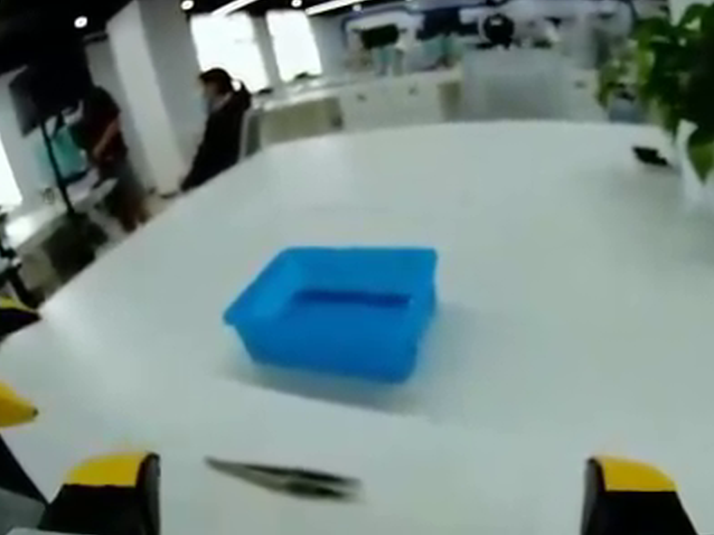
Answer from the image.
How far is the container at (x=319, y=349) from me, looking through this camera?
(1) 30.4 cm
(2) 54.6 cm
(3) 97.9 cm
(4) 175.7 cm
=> 1
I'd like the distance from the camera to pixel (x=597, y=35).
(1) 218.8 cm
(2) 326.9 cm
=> 1
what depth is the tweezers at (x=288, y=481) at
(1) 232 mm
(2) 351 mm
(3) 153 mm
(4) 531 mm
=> 1
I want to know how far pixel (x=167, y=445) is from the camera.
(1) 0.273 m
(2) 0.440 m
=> 1
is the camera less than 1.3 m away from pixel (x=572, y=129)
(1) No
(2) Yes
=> 2
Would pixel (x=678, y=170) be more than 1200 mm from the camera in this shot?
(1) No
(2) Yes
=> 1
